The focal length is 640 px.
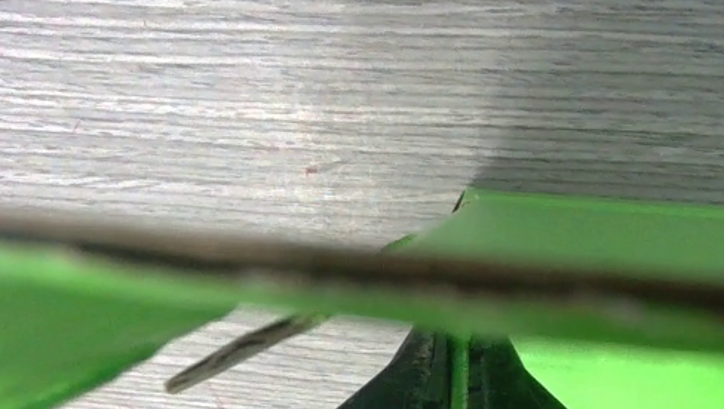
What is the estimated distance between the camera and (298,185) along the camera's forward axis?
15.0 cm

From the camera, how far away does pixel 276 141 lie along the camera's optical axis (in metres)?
0.148

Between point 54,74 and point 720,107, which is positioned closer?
point 720,107

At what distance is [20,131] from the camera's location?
0.165 meters

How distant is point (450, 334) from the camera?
0.125 metres

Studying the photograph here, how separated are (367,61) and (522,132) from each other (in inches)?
1.39

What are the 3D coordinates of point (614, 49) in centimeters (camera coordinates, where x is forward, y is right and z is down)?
(12.1, 4.9, -3.0)

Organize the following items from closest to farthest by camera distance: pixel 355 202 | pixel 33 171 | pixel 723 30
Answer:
pixel 723 30, pixel 355 202, pixel 33 171

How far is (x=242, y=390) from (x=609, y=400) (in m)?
0.097

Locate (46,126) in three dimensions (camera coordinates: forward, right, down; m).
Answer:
(0.162, -0.071, -0.017)

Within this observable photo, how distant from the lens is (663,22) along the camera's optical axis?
0.117 m

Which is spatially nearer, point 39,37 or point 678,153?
point 678,153

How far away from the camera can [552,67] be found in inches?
4.94

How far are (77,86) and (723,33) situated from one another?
13.7 centimetres

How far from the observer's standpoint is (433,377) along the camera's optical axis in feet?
0.328

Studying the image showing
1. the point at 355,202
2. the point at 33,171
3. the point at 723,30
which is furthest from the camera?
the point at 33,171

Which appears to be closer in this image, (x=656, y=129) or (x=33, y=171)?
(x=656, y=129)

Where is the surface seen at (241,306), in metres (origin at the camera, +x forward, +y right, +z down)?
(0.163, -0.029, 0.025)

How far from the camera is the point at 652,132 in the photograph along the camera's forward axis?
12.4cm

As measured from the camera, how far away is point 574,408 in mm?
149

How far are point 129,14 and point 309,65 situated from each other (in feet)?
0.129

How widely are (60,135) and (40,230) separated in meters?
0.026
